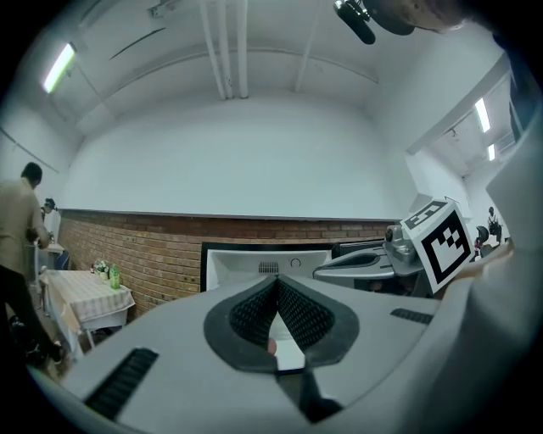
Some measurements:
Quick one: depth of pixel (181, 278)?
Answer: about 78.5 cm
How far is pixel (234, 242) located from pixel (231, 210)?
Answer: about 23.3 cm
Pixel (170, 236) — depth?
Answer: about 85.0 cm
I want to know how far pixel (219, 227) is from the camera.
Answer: about 90.8 cm
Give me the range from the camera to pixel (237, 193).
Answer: about 86.5 cm
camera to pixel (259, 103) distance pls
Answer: about 111.3 cm
